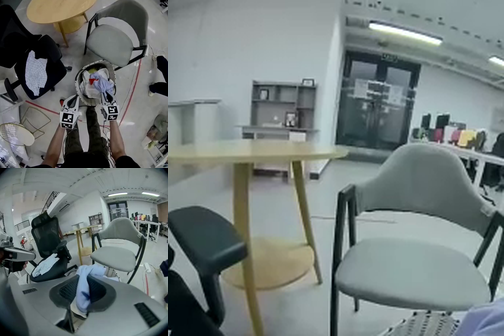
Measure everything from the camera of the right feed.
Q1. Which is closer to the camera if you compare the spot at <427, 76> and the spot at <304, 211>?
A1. The spot at <304, 211> is closest.

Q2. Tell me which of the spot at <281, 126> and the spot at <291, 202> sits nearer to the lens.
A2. The spot at <291, 202> is closer to the camera.

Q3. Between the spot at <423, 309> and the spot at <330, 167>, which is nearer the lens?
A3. The spot at <423, 309>, by the look of it.

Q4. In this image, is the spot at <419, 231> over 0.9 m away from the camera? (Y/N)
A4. Y

